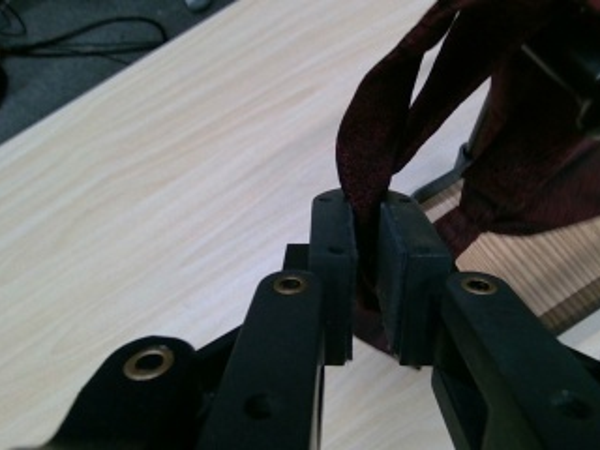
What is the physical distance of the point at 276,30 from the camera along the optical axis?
1.053ft

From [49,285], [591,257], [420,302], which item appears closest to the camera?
[420,302]

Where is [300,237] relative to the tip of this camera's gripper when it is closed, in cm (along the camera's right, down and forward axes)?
(-1.8, 0.6, 15.1)

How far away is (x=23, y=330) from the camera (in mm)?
284

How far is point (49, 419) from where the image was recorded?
26.0 centimetres

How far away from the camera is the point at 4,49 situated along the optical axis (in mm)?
1360

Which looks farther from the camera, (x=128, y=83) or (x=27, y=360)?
(x=128, y=83)

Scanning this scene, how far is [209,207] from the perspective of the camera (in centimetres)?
28.3

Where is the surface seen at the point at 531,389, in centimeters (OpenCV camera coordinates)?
(3.0, 2.1, 5.0)

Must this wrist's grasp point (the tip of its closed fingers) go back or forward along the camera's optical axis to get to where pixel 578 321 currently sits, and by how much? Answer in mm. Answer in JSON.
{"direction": "forward", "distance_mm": 93}

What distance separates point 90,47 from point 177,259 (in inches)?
50.52

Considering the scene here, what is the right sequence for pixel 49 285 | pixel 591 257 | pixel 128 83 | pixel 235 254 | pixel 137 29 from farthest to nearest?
1. pixel 137 29
2. pixel 128 83
3. pixel 49 285
4. pixel 235 254
5. pixel 591 257

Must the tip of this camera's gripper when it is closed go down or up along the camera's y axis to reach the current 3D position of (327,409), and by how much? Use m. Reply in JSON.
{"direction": "down", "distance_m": 0.101}

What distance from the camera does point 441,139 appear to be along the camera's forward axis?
0.259m

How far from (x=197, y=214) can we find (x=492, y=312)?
242 millimetres

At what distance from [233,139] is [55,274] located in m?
0.154

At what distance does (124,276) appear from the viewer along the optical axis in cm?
28.1

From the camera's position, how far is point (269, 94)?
0.993 feet

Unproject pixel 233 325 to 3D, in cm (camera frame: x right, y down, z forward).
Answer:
(-4.0, 6.1, 25.3)

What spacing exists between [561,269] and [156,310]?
243 millimetres

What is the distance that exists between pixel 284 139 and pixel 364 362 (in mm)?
157

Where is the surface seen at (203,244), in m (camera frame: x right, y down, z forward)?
(-0.063, 0.013, 0.275)

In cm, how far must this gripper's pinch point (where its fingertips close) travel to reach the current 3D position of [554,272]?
15.8

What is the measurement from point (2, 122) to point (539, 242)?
4.845ft

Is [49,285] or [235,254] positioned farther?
[49,285]

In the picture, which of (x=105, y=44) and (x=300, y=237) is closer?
(x=300, y=237)

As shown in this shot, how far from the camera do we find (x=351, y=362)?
0.230m
